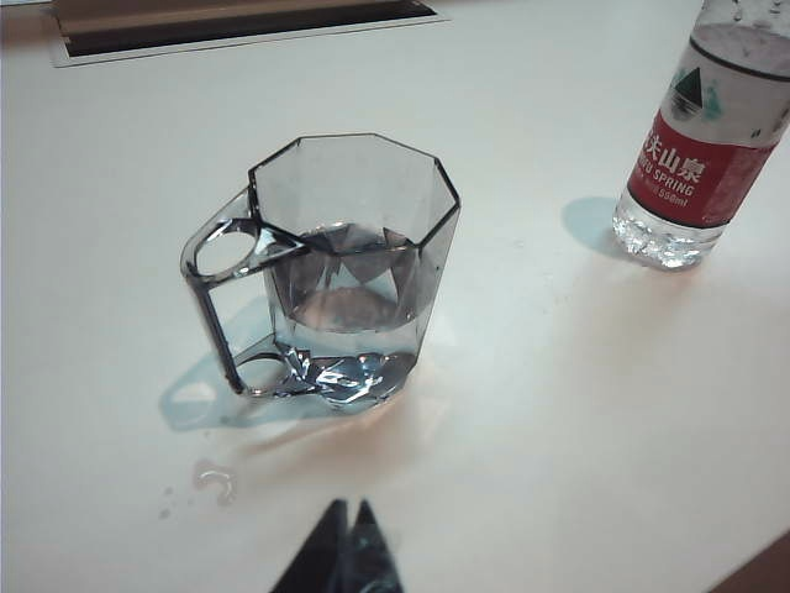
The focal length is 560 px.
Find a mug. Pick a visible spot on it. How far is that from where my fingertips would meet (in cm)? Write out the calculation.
Where the fingertips would meet: pixel (350, 522), depth ≈ 9.5 cm
Mug: pixel (349, 215), depth ≈ 25.8 cm
Forward = object depth - fingertip depth = 25.8 - 9.5 = 16.3 cm
Right of the fingertips ≈ -1.6 cm
Down from the fingertips ≈ -7.6 cm
Straight-line distance = √(forward² + right² + down²) = √(16.3² + (-1.6)² + (-7.6)²) = 18.1 cm
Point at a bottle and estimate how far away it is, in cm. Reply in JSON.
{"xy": [722, 116], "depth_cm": 28.2}
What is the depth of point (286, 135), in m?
0.42
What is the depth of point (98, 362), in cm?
26.8
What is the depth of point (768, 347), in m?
0.32
